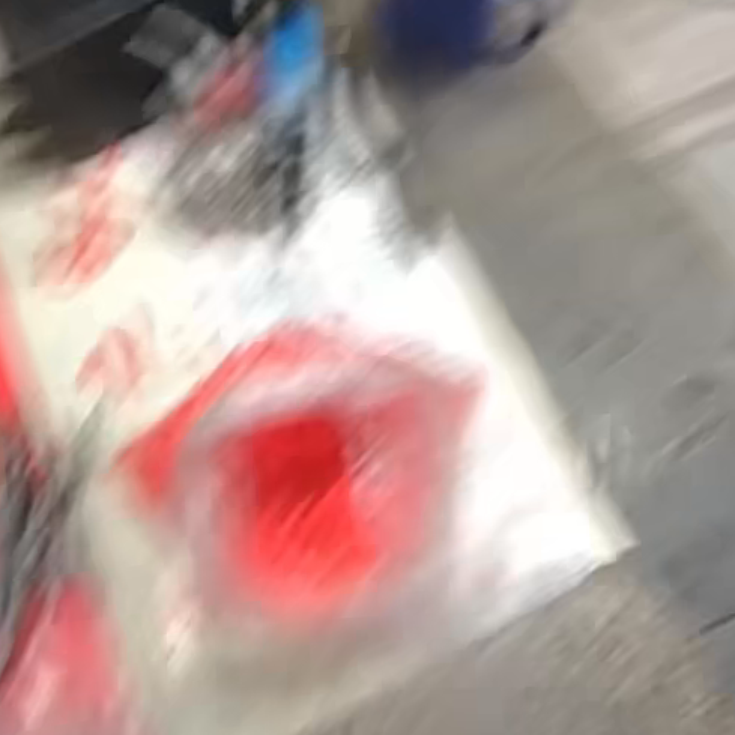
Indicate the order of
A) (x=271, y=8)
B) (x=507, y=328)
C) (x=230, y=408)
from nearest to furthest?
1. (x=230, y=408)
2. (x=507, y=328)
3. (x=271, y=8)

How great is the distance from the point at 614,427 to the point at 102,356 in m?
0.307

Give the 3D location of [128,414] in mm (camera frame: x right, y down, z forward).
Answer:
(-142, 29, 527)

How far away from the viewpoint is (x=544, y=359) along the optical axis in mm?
550

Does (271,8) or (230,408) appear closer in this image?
(230,408)

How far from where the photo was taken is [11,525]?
486 millimetres

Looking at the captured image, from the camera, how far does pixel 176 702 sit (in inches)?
17.40

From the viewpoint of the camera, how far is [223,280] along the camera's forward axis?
573mm

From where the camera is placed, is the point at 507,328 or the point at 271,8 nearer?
the point at 507,328

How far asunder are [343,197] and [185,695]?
1.083ft

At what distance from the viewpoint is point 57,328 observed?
556 millimetres

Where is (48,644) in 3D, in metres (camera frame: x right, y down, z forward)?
(-0.169, 0.147, 0.459)

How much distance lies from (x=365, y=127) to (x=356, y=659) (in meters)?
0.354

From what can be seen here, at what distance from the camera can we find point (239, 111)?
0.581m

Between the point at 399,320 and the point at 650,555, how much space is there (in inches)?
7.96

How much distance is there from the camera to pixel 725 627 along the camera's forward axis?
47.3 centimetres

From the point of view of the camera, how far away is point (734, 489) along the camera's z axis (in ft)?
1.660

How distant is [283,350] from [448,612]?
0.162m

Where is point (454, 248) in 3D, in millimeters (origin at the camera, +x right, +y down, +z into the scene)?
(54, -72, 582)

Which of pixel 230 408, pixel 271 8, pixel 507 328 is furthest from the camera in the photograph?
pixel 271 8

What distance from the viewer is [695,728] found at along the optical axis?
0.417 metres

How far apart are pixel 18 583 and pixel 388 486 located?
0.679 ft
